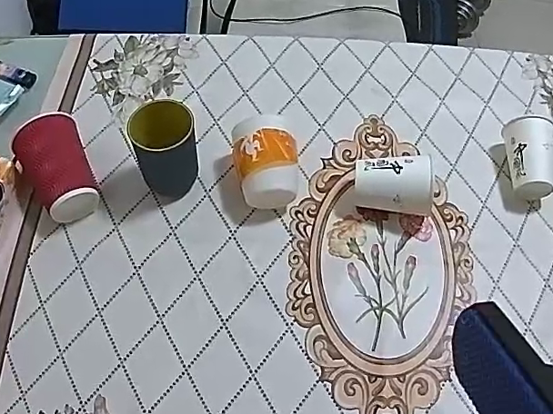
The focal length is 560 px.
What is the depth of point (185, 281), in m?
0.60
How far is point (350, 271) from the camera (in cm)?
59.6
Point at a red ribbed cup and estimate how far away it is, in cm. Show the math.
Location: (55, 166)
Endpoints: (35, 117), (76, 221)
Size in the image = √((76 - 35)² + (221 - 117)²) = 112 px
Actual size ≈ 13.1 cm
Distance from the camera = focal length × actual size / size in the image = 560 × 13.1 / 112 = 65.5 cm
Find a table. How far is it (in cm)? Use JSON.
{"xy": [182, 389], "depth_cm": 52.9}
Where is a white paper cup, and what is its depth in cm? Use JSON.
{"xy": [529, 157], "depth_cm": 60.6}
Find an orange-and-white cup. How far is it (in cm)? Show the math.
Location: (266, 162)
Endpoints: (261, 117), (271, 209)
Size in the image = √((271 - 261)² + (209 - 117)²) = 93 px
Actual size ≈ 10.4 cm
Distance from the camera = focal length × actual size / size in the image = 560 × 10.4 / 93 = 62.6 cm
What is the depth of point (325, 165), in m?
0.68
